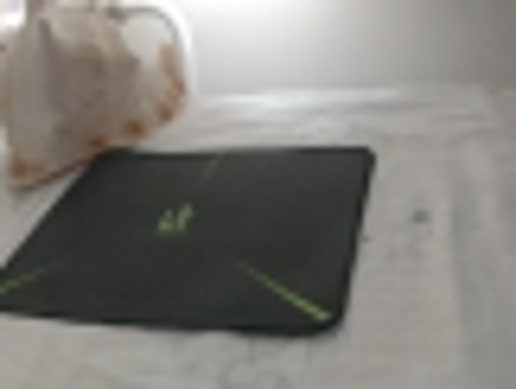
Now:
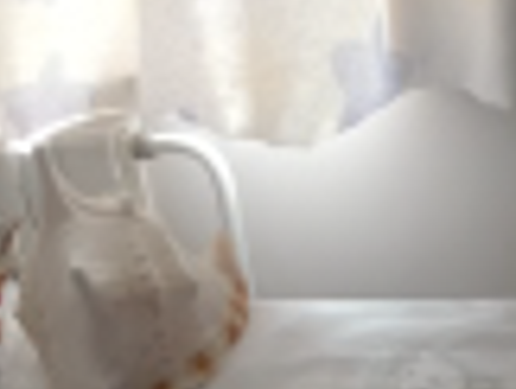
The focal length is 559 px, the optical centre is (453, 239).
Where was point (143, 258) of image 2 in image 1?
[95, 35]
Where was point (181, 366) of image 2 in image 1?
[117, 127]
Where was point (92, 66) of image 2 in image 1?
out of view
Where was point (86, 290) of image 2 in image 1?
[48, 42]
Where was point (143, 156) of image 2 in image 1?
[115, 17]
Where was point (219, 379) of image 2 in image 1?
[147, 140]
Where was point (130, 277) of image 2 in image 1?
[83, 44]
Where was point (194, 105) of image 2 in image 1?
out of view
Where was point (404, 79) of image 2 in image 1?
out of view
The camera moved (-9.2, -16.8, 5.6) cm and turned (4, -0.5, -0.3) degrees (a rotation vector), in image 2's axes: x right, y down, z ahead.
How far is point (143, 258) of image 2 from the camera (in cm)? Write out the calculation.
Match in image 1: (95, 35)
Lens distortion: too large to triangulate
Depth ~ 35.5 cm
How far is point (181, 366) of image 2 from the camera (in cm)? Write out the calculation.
Match in image 1: (117, 127)
Lens distortion: too large to triangulate
Depth ~ 38.3 cm
